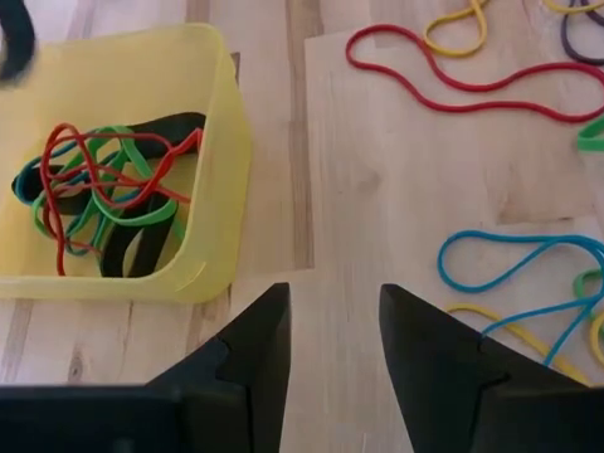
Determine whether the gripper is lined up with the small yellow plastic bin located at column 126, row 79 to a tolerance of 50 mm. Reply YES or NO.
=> NO.
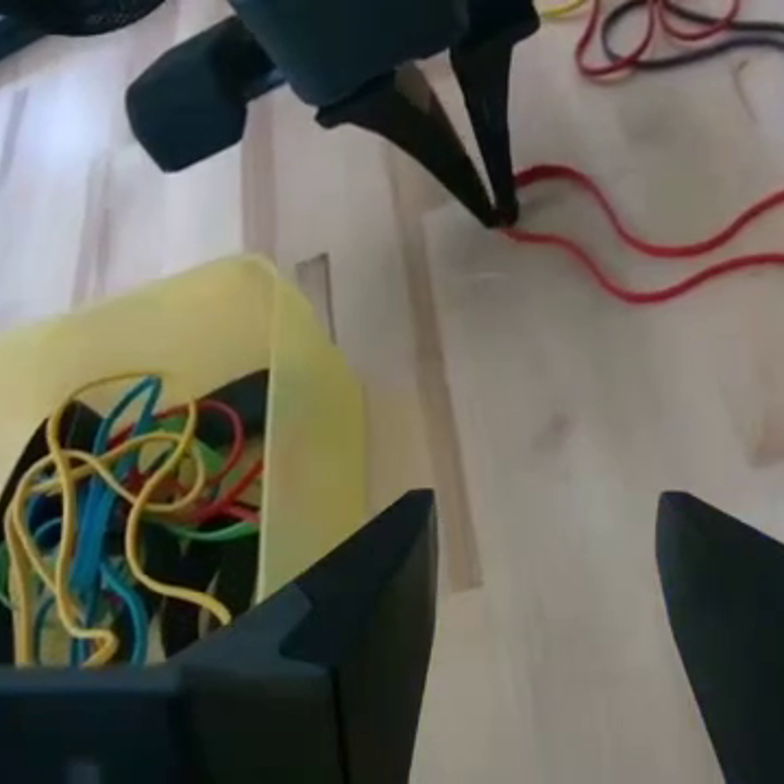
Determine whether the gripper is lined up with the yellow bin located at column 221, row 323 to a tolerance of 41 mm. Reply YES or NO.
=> NO.
